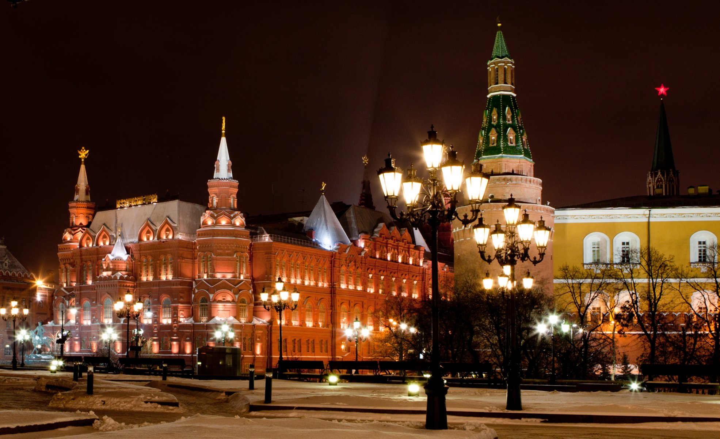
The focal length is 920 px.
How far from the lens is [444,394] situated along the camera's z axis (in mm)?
17188

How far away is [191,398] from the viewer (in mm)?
29328

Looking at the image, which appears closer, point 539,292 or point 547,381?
point 547,381

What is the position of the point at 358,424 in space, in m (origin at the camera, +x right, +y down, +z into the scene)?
(-0.02, 4.06, 18.22)

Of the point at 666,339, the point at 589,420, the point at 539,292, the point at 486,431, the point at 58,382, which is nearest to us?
the point at 486,431

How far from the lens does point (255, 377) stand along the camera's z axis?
1737 inches

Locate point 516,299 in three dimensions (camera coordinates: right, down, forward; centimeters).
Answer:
(969, 493, 5691)

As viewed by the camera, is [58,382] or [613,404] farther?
[58,382]

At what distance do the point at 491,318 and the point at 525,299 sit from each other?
9.86ft

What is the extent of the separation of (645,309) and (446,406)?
2083 inches

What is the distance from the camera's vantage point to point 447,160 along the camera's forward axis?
18.5 meters

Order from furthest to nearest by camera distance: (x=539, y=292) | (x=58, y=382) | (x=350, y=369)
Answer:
1. (x=539, y=292)
2. (x=350, y=369)
3. (x=58, y=382)

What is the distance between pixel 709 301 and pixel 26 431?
5261 centimetres

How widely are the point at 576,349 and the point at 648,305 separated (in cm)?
1764

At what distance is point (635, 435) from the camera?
18375 millimetres

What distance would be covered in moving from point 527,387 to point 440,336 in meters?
27.9

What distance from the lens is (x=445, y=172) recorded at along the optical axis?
1816cm

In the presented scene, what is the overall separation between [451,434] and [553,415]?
553cm

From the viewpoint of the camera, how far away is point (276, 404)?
79.2ft

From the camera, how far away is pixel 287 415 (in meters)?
22.4

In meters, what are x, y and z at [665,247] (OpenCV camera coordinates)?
(24.63, 2.22, 73.94)

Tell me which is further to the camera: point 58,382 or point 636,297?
point 636,297

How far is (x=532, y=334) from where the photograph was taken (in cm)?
5775
